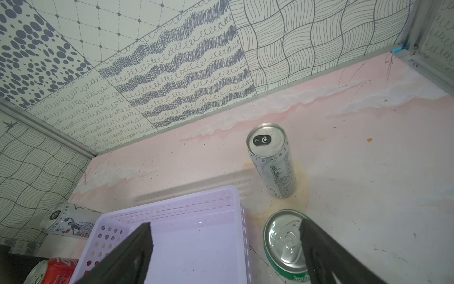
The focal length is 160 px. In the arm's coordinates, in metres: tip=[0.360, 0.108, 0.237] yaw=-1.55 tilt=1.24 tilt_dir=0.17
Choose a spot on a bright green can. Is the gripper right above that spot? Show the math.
Bright green can: at (282, 247)
Spot straight below the gripper: (267, 260)
Offset right in the image: about 0.019 m
Offset up in the image: about 0.009 m
Image right, in the arm's axes = (cos(yaw), sin(yaw)) = (cos(-1.55), sin(-1.55)) = (0.021, -1.000)
Image up, in the arm's axes = (-sin(yaw), cos(yaw)) = (1.000, 0.021)
Move = offset right * image right + offset up * image up = 0.019 * (0.021, -1.000) + 0.009 * (1.000, 0.021) = (0.009, -0.019) m
New position = tip + move = (0.360, 0.108) + (0.009, -0.019) = (0.369, 0.089) m
Length of the move = sqrt(0.009^2 + (-0.019)^2) = 0.021 m
Lined up (within 0.02 m)? 0.021 >= 0.02, so no
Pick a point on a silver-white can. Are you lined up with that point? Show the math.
Silver-white can: at (267, 141)
Spot straight below the gripper: (267, 260)
Offset right in the image: about 0.029 m
Offset up in the image: about 0.116 m
Image right, in the arm's axes = (cos(yaw), sin(yaw)) = (cos(-1.55), sin(-1.55)) = (0.021, -1.000)
Image up, in the arm's axes = (-sin(yaw), cos(yaw)) = (1.000, 0.021)
Move = offset right * image right + offset up * image up = 0.029 * (0.021, -1.000) + 0.116 * (1.000, 0.021) = (0.117, -0.027) m
New position = tip + move = (0.360, 0.108) + (0.117, -0.027) = (0.477, 0.081) m
Length of the move = sqrt(0.117^2 + (-0.027)^2) = 0.120 m
Lined up (within 0.02 m)? 0.120 >= 0.02, so no
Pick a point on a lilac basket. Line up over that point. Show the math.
Lilac basket: at (199, 232)
Spot straight below the gripper: (267, 260)
Offset right in the image: about -0.154 m
Offset up in the image: about 0.065 m
Image right, in the arm's axes = (cos(yaw), sin(yaw)) = (cos(-1.55), sin(-1.55)) = (0.021, -1.000)
Image up, in the arm's axes = (-sin(yaw), cos(yaw)) = (1.000, 0.021)
Move = offset right * image right + offset up * image up = -0.154 * (0.021, -1.000) + 0.065 * (1.000, 0.021) = (0.062, 0.155) m
New position = tip + move = (0.360, 0.108) + (0.062, 0.155) = (0.422, 0.263) m
Length of the move = sqrt(0.062^2 + 0.155^2) = 0.167 m
Already lined up (within 0.02 m)? 0.167 >= 0.02, so no
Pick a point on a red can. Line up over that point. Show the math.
Red can: at (52, 271)
Spot straight below the gripper: (267, 260)
Offset right in the image: about -0.401 m
Offset up in the image: about 0.003 m
Image right, in the arm's axes = (cos(yaw), sin(yaw)) = (cos(-1.55), sin(-1.55)) = (0.021, -1.000)
Image up, in the arm's axes = (-sin(yaw), cos(yaw)) = (1.000, 0.021)
Move = offset right * image right + offset up * image up = -0.401 * (0.021, -1.000) + 0.003 * (1.000, 0.021) = (-0.005, 0.401) m
New position = tip + move = (0.360, 0.108) + (-0.005, 0.401) = (0.355, 0.509) m
Length of the move = sqrt((-0.005)^2 + 0.401^2) = 0.401 m
Already lined up (within 0.02 m)? 0.401 >= 0.02, so no
